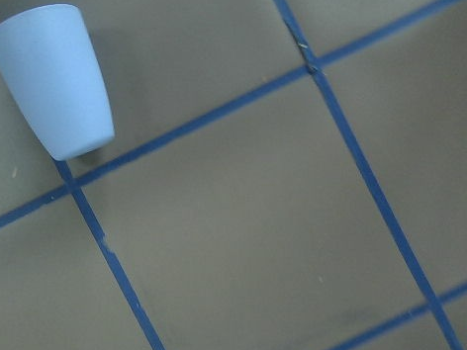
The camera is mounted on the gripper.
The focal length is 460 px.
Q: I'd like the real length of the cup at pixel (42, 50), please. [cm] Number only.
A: 11.0
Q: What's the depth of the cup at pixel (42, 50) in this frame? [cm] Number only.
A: 33.8
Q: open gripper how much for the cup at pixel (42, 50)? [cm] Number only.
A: 7.1
